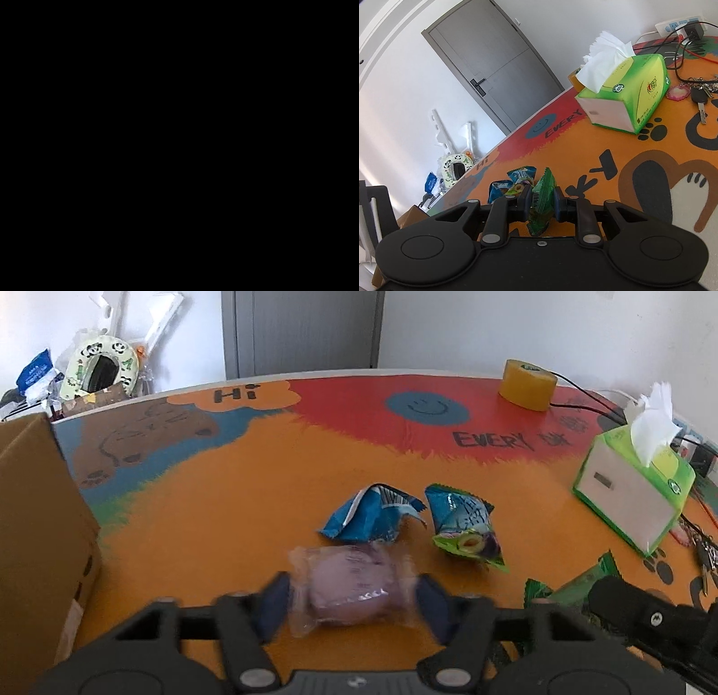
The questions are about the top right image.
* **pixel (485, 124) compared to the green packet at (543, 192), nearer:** The green packet at (543, 192)
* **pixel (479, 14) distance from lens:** 136.5 centimetres
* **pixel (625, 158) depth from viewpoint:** 17.1 centimetres
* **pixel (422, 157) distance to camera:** 171.2 centimetres
